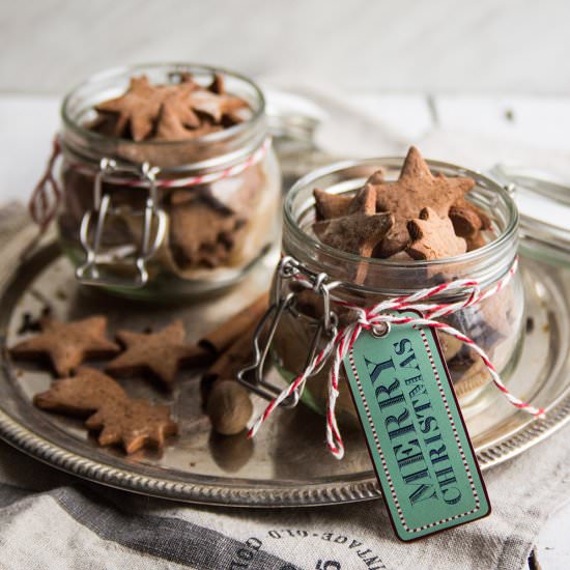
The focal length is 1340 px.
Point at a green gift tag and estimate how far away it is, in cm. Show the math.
Location: (415, 431)
Opposite edges: (386, 336), (444, 529)
Apparent size = √((444 - 386)² + (529 - 336)²) = 202 px
True size ≈ 7.6 cm
Distance from the camera = focal length × true size / apparent size = 1340 × 7.6 / 202 = 50.4 cm
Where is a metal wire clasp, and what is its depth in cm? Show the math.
Location: (274, 321)
Opposite edges: (261, 396), (310, 271)
Apparent size = √((310 - 261)² + (396 - 271)²) = 134 px
True size ≈ 5.4 cm
Distance from the camera = focal length × true size / apparent size = 1340 × 5.4 / 134 = 54.0 cm
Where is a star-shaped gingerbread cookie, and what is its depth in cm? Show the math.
Location: (67, 343)
Opposite edges: (9, 351), (116, 344)
Apparent size = √((116 - 9)² + (351 - 344)²) = 107 px
True size ≈ 4.9 cm
Distance from the camera = focal length × true size / apparent size = 1340 × 4.9 / 107 = 61.4 cm
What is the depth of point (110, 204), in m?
0.620
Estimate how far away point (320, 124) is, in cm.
83.5
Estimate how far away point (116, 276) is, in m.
0.641
